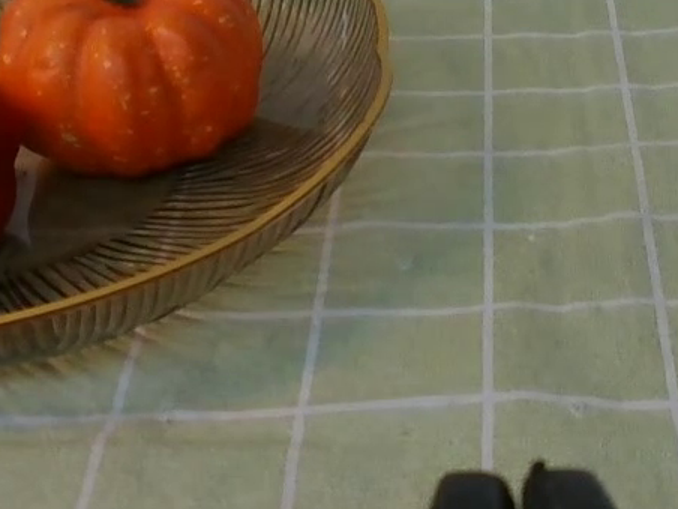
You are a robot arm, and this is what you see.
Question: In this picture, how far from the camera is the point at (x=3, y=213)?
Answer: 43.2 centimeters

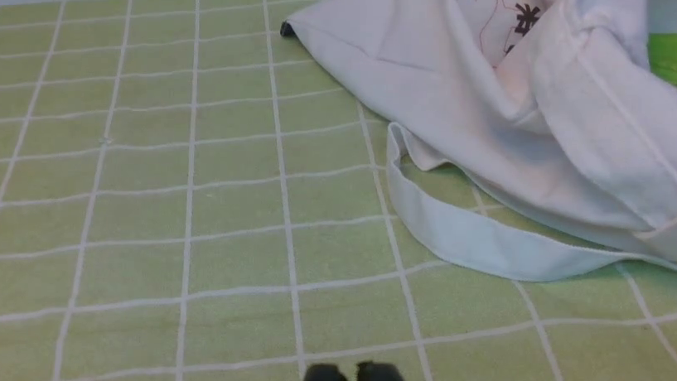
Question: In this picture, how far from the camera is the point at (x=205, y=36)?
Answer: 51.3 centimeters

